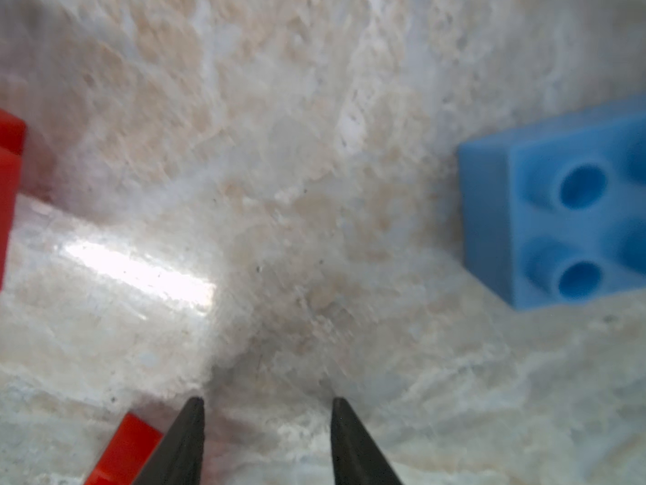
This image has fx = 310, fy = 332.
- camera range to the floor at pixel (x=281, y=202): 8 cm
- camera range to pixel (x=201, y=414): 9 cm
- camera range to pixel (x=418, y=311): 9 cm
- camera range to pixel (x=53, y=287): 8 cm
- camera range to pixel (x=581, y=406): 11 cm
